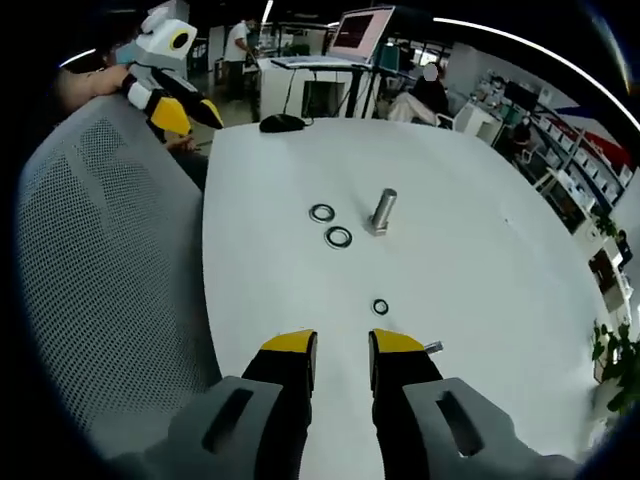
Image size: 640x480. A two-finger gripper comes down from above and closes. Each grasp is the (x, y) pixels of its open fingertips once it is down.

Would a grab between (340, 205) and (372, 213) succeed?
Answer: No

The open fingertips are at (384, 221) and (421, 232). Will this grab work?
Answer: No

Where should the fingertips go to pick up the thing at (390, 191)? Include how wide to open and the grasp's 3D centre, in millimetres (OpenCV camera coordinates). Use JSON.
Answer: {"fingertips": [[368, 205], [397, 217]], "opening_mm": 40, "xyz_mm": [62, -34, 267]}

